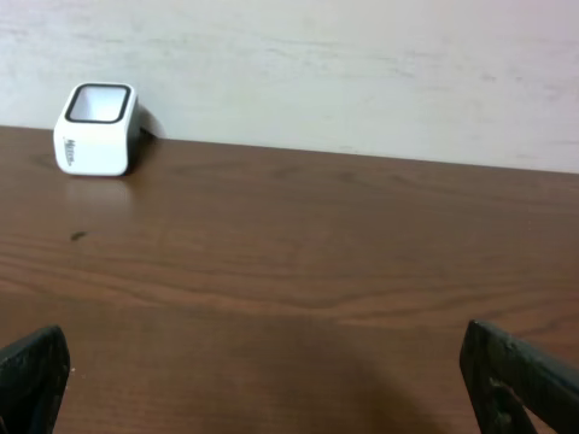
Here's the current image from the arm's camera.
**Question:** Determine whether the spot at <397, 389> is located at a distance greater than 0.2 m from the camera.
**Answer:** Yep

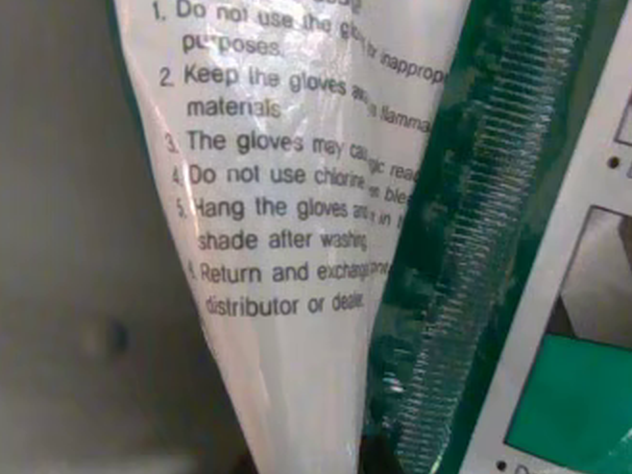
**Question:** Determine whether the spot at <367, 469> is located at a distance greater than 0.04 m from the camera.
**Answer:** Yep

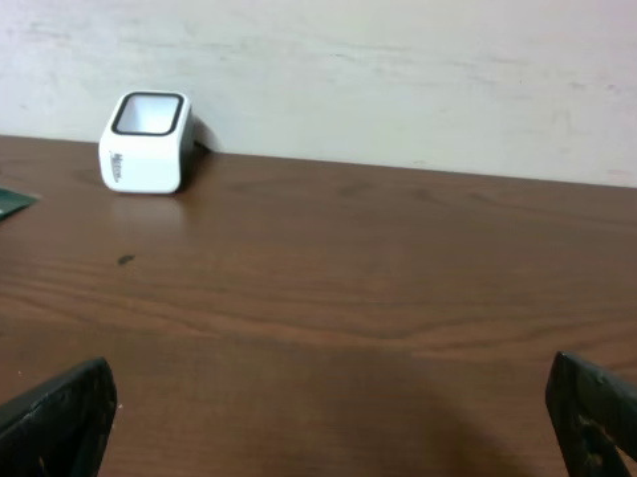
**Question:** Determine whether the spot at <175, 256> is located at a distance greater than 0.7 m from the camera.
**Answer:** Nope

